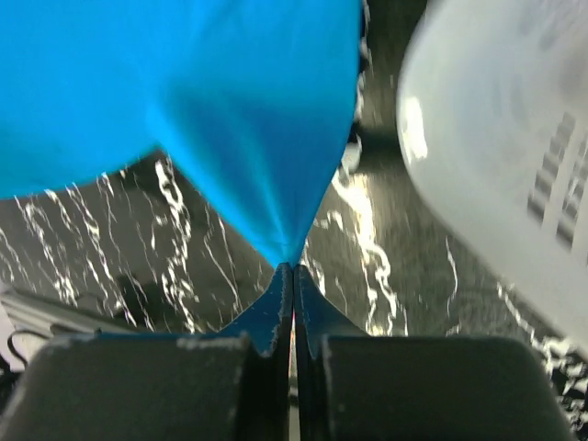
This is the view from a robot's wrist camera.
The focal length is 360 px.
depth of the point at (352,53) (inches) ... 7.5
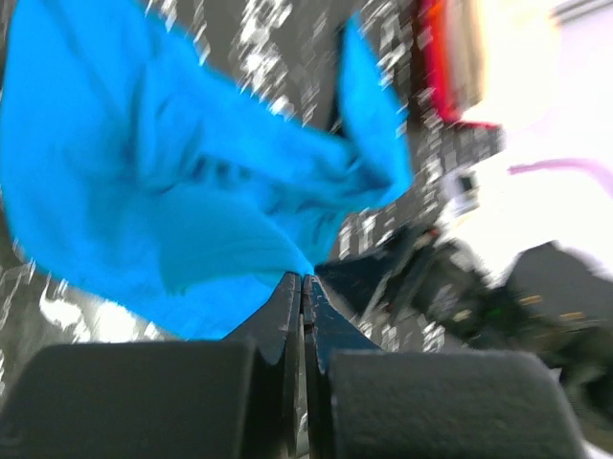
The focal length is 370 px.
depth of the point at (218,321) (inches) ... 14.7
